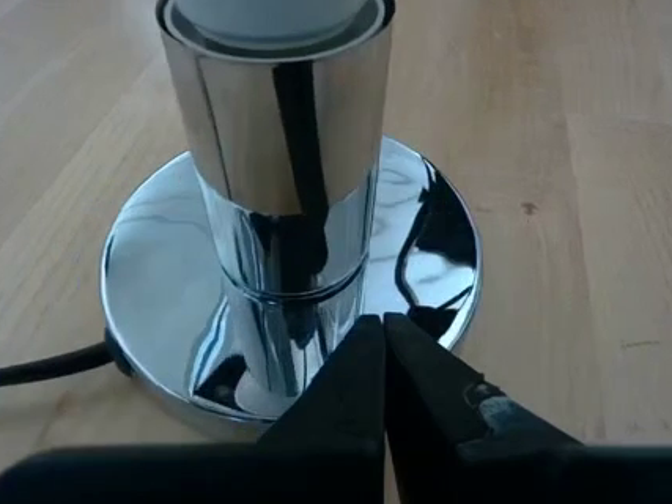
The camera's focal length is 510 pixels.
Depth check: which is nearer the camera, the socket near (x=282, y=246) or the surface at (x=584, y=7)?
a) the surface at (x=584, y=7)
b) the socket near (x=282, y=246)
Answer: b)
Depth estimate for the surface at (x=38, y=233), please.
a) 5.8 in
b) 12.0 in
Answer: a)
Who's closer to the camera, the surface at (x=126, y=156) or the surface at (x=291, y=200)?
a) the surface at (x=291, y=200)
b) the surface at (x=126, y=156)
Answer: a)
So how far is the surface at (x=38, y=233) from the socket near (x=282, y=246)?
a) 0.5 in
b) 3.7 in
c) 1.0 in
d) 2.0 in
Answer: b)
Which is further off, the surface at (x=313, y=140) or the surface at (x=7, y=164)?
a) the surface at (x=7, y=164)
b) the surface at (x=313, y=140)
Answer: a)
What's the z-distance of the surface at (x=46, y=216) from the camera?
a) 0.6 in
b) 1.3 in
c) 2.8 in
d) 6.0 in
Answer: d)
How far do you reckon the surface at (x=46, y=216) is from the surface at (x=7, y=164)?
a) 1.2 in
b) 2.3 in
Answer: a)
